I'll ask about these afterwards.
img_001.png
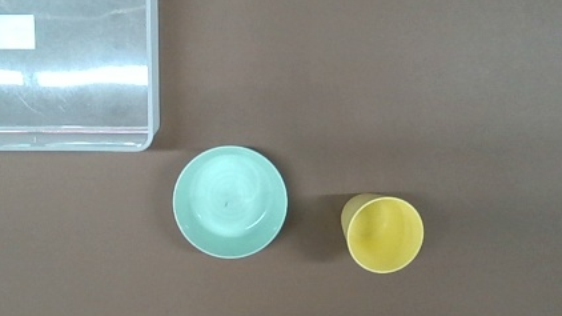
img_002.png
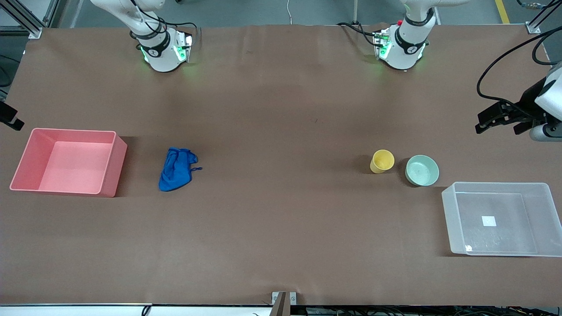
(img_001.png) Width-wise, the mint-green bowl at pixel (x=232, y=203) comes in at 12.5 cm.
